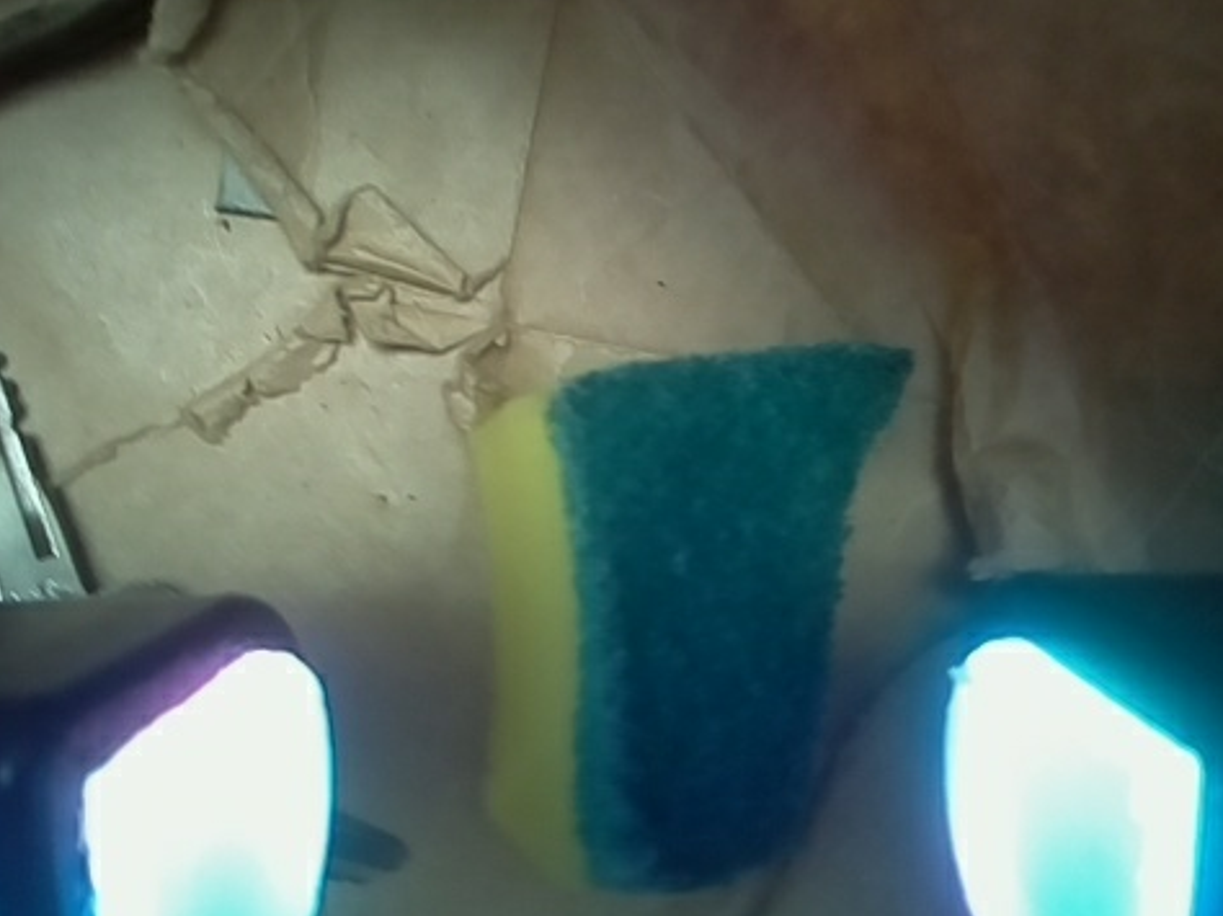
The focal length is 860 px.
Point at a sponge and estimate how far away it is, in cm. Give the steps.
Location: (697, 599)
Edges: (691, 358), (715, 883)
Span in the image = √((715 - 691)² + (883 - 358)²) = 526 px
Actual span ≈ 5.0 cm
Depth = focal length · actual span / span in the image = 860 · 5.0 / 526 = 8.2 cm
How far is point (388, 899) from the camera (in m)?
0.102
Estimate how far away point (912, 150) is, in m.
0.109
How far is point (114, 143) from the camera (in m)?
0.105
